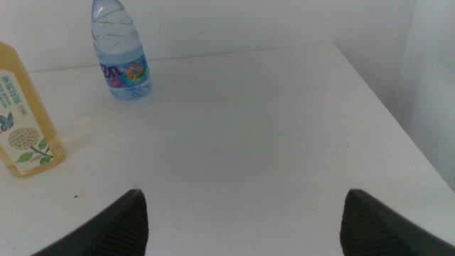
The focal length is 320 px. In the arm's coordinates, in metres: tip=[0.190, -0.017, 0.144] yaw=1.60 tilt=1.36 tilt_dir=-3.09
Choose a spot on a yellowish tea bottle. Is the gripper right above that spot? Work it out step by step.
Yellowish tea bottle: pixel (20, 113)
Spot straight below the gripper: below the image
Gap right in the image: about -0.227 m
Gap up in the image: about 0.206 m
Image right, in the arm's axes = (cos(yaw), sin(yaw)) = (cos(1.60), sin(1.60)) = (-0.029, 1.000)
Image up, in the arm's axes = (-sin(yaw), cos(yaw)) = (-1.000, -0.029)
Move = gap right * image right + gap up * image up = -0.227 * (-0.029, 1.000) + 0.206 * (-1.000, -0.029) = (-0.199, -0.233) m
New position = tip + move = (0.190, -0.017) + (-0.199, -0.233) = (-0.009, -0.250) m
Distance to move = sqrt((-0.199)^2 + (-0.233)^2) = 0.306 m
Lined up (within 0.02 m)? 0.306 >= 0.02, so no
